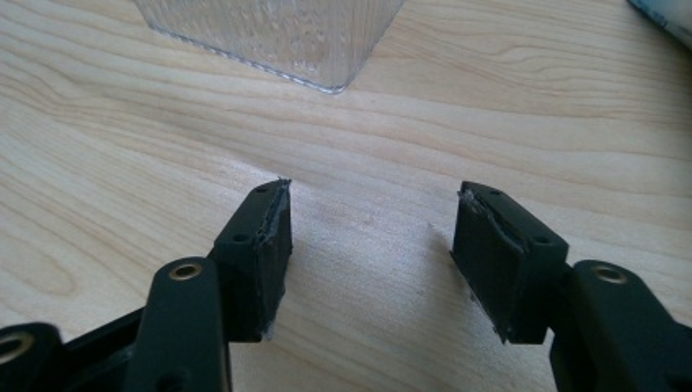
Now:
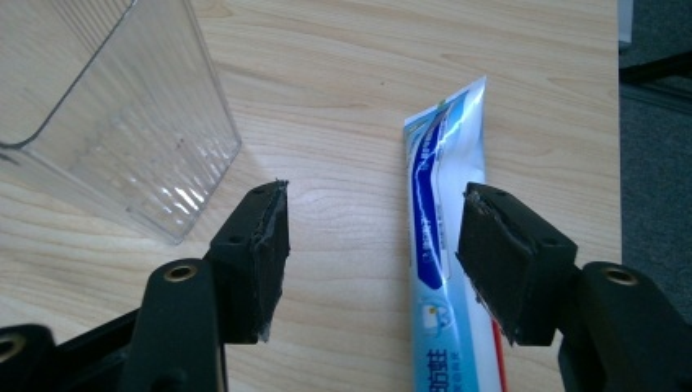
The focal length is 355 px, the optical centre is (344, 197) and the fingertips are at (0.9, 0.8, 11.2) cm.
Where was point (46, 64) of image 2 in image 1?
out of view
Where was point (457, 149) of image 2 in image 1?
out of view
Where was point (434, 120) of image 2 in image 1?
out of view
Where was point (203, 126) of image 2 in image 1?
out of view
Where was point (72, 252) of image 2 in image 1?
[186, 92]
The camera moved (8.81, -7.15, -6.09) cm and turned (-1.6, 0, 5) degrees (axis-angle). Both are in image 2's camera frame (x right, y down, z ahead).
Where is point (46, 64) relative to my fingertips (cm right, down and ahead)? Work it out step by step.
In image 1: out of view, so can't triangulate
Depth by eye ≈ 19.7 cm
Right of the camera ≈ -16.7 cm
Down from the camera ≈ -7.4 cm
Offset = (right, down, depth) - fingertips = (-16.7, -7.4, 19.7) - (0.9, 0.8, 11.2) = (-17.6, -8.2, 8.5) cm
Between the fingers? no
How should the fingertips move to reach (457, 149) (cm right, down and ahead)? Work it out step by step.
In image 1: out of view, so can't triangulate
Depth by eye ≈ 18.2 cm
Right of the camera = (x - centre x) * depth / focal length = (457 - 344) * 18.2 / 355 = 5.8 cm
Down from the camera = (y - centre y) * depth / focal length = (149 - 197) * 18.2 / 355 = -2.5 cm
Offset = (right, down, depth) - fingertips = (5.8, -2.5, 18.2) - (0.9, 0.8, 11.2) = (4.9, -3.3, 7.0) cm
Between the fingers? no
